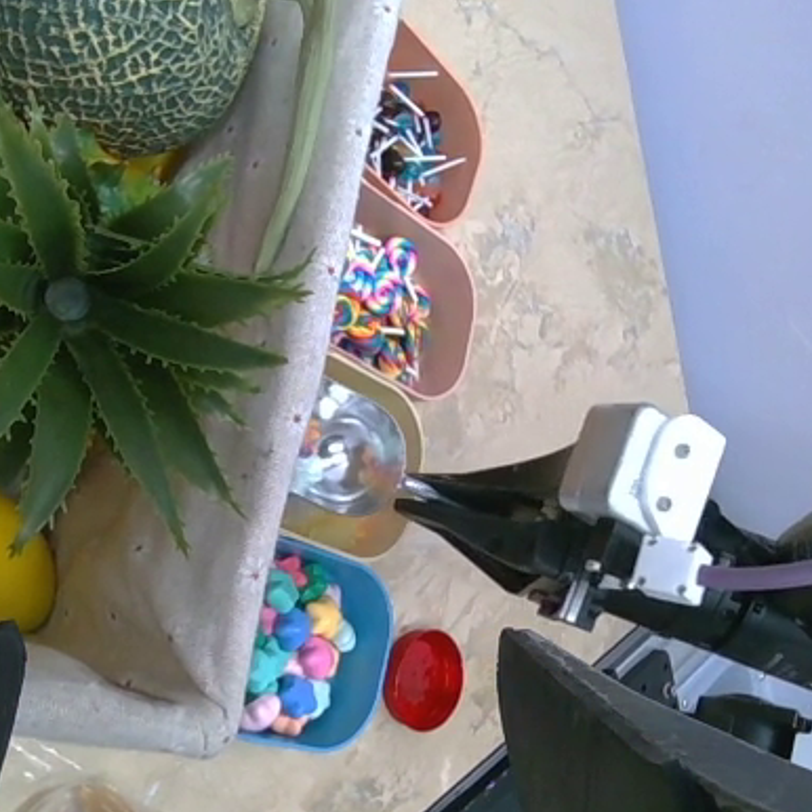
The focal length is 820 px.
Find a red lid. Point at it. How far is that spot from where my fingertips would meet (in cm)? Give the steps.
Where the fingertips would meet: at (256, 640), depth ~ 14.8 cm
Red lid: at (425, 676), depth ~ 53.5 cm
Forward = object depth - fingertip depth = 53.5 - 14.8 = 38.7 cm
Right of the fingertips ~ 8.9 cm
Down from the fingertips ~ 8.7 cm
Distance = sqrt(forward**2 + right**2 + down**2) = sqrt(38.7**2 + 8.9**2 + 8.7**2) = 40.7 cm
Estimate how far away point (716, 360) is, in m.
0.785
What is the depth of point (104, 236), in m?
0.190
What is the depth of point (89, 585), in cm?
28.8
